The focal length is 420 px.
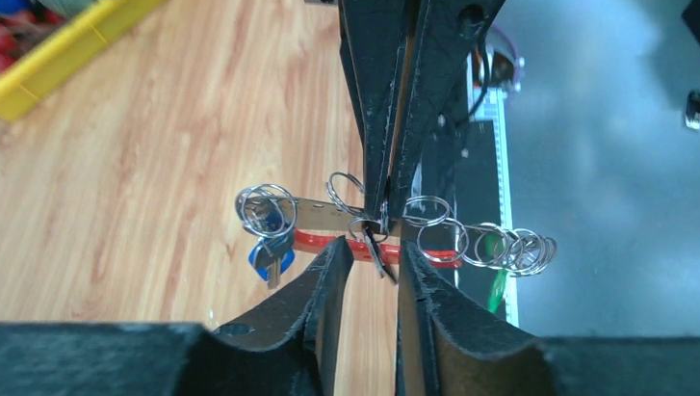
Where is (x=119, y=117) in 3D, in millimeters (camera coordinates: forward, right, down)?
(599, -321, -113)

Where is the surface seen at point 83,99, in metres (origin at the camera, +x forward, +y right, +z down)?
(0.617, -0.383, -0.141)

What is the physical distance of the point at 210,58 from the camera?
62.6cm

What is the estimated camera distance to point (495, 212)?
1.615ft

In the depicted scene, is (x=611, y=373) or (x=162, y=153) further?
(x=162, y=153)

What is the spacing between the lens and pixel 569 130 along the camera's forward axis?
0.527 meters

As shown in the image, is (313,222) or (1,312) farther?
(1,312)

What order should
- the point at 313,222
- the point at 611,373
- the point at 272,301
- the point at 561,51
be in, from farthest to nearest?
the point at 561,51, the point at 313,222, the point at 272,301, the point at 611,373

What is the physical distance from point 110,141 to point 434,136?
1.444ft

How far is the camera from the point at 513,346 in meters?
0.066

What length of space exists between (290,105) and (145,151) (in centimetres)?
20.2

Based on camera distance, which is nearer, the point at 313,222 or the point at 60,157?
the point at 313,222

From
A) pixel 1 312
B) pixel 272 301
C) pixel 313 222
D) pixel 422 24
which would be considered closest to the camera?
pixel 272 301

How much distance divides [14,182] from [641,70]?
2.833ft

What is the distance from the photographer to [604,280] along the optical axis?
0.451m

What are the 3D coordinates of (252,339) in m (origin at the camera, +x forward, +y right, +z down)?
(0.068, -0.016, 0.023)

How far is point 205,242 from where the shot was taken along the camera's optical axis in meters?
0.515

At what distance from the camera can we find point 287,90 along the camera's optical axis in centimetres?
59.2

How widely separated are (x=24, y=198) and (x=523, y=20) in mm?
732

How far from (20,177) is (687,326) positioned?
83.3 centimetres

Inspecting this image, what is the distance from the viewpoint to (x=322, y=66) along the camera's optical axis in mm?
603

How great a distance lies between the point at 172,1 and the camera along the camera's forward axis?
2.228ft

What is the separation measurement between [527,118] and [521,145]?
0.041 metres
